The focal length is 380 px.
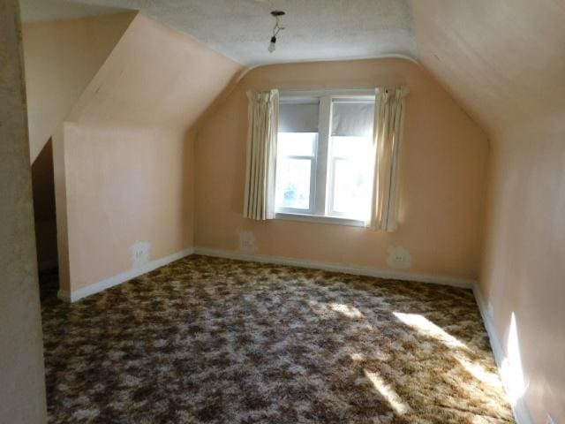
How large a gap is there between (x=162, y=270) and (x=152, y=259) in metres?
0.18

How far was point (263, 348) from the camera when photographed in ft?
8.52

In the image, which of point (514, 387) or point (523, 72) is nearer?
point (523, 72)

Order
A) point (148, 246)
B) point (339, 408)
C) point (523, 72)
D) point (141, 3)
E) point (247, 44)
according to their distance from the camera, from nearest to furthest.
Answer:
1. point (523, 72)
2. point (339, 408)
3. point (141, 3)
4. point (247, 44)
5. point (148, 246)

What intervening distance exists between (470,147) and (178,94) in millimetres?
2990

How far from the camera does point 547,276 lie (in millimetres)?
1744

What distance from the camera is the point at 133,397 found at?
6.69 feet

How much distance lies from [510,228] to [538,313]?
907 millimetres

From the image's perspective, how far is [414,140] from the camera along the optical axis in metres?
3.93

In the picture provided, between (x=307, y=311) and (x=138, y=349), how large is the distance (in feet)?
4.53

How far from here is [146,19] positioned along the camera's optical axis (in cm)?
282

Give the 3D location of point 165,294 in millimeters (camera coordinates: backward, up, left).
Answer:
(-3533, -773, 1095)

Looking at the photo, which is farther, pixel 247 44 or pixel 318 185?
pixel 318 185

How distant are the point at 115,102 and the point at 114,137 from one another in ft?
1.33

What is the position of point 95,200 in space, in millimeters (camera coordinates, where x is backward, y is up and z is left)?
(-3469, 110, 1717)

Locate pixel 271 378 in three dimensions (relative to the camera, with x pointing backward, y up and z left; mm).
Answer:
(-2244, -990, 66)

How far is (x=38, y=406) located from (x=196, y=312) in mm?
2560

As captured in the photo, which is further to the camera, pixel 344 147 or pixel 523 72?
pixel 344 147

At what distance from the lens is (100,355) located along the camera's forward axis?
8.02 feet

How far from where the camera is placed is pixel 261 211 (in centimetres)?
445

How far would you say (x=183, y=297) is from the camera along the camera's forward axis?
3480mm

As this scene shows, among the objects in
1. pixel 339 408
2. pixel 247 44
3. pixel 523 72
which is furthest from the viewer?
pixel 247 44

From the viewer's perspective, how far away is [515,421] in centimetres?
193
